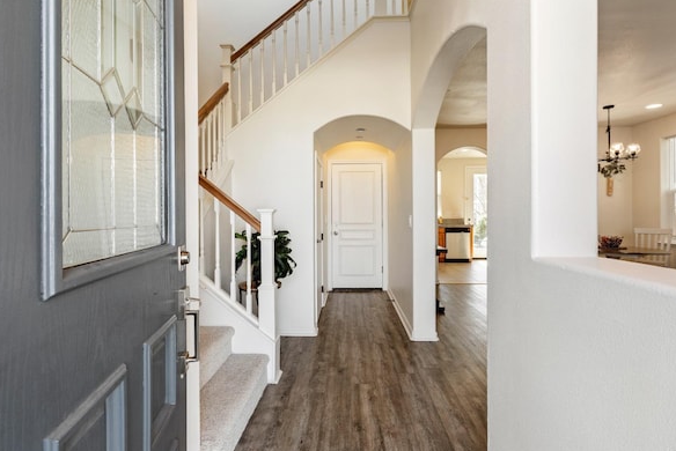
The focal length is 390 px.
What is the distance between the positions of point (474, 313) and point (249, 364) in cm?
310

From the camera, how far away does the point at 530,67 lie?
1.21 meters

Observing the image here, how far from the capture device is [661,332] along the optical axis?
2.33 feet

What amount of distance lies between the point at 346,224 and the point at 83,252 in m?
5.59

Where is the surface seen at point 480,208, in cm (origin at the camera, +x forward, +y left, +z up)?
(1010, -375, 44)

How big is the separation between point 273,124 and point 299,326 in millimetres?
2077

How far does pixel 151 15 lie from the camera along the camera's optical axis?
0.81 m

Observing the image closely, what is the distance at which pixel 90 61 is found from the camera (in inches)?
23.3

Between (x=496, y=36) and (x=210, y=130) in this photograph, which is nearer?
(x=496, y=36)

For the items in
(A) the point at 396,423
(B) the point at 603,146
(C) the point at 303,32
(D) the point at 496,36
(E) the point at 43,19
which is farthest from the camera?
(B) the point at 603,146

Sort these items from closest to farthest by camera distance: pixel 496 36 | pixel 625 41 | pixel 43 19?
pixel 43 19, pixel 496 36, pixel 625 41

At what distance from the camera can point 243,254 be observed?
3.38 m

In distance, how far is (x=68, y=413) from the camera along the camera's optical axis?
484mm

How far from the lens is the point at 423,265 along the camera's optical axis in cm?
373

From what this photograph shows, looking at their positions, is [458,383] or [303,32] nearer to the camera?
[458,383]

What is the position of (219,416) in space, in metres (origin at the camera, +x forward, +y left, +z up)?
(1.93, 0.59, -0.96)

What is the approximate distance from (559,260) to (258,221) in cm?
205

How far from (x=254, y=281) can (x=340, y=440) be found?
64.9 inches

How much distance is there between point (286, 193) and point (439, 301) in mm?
2699

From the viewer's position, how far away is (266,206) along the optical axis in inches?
155

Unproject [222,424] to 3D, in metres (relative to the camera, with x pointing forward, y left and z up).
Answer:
(1.87, 0.56, -0.97)

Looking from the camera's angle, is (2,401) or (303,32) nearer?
(2,401)

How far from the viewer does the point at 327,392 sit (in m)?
2.61
